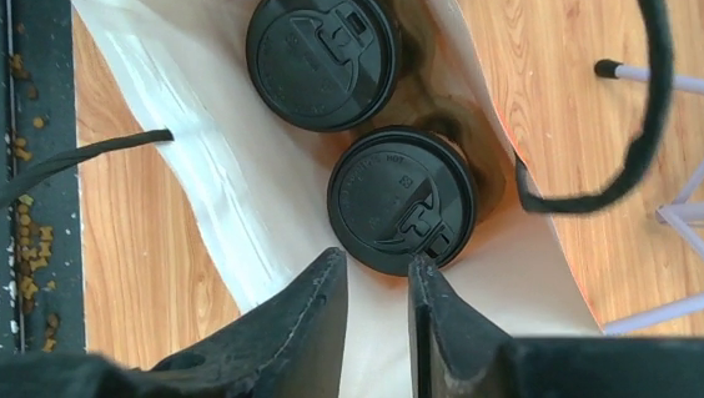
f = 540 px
(1) From the camera's point of view, is the spot at pixel [380, 97] more than 20 in away? True or false?
Solution: False
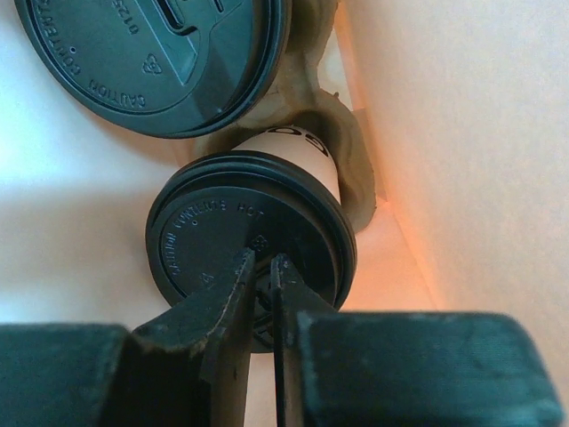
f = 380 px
(2) From the camera's point of view, is the spot at pixel [186, 327] more than 5.9 in away? True or false?
Solution: False
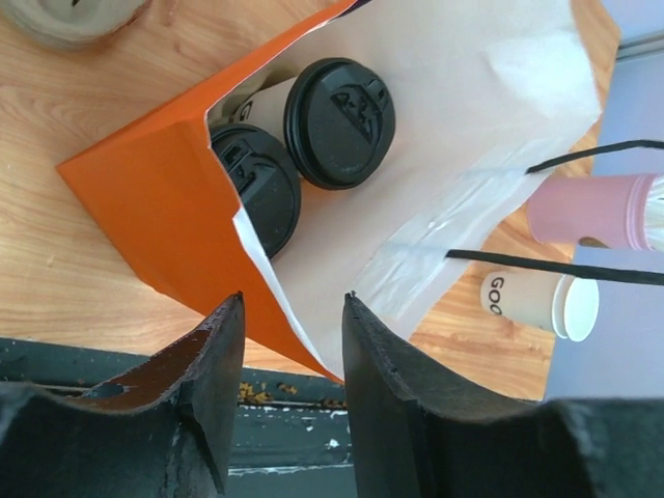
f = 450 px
(3) From the camera's point of view, is the spot at pixel [433, 351] more than 10 in away? True or false?
Solution: True
